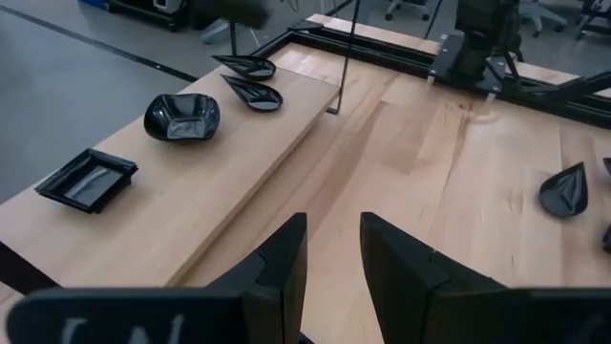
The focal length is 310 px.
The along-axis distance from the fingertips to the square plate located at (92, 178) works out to 189 mm.
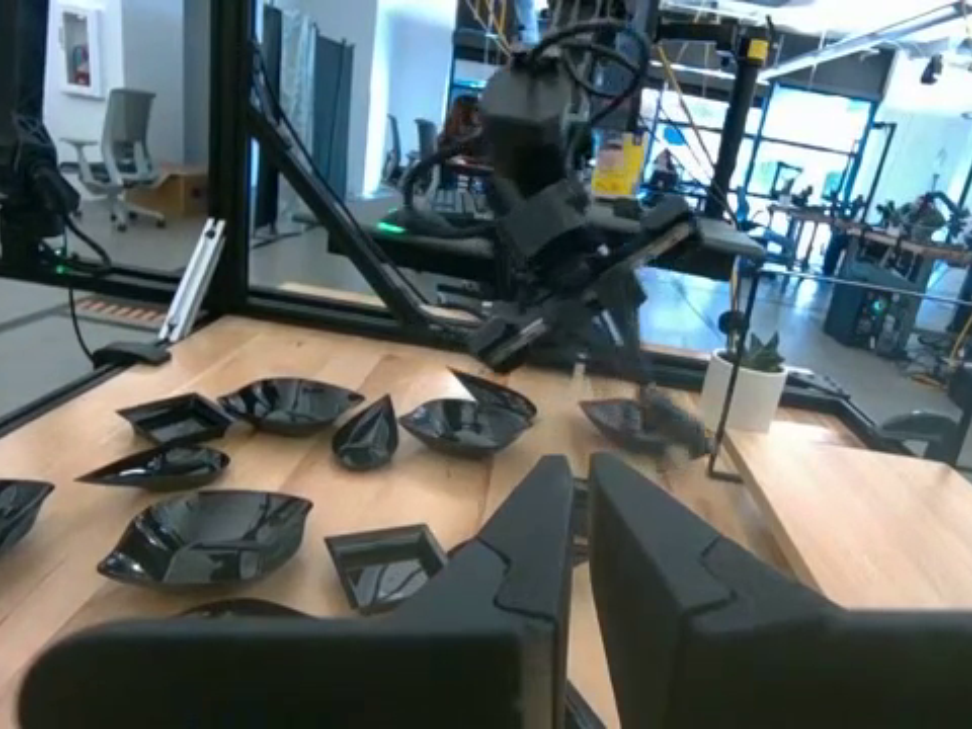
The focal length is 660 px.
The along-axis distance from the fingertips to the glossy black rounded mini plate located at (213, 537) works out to 185 mm.
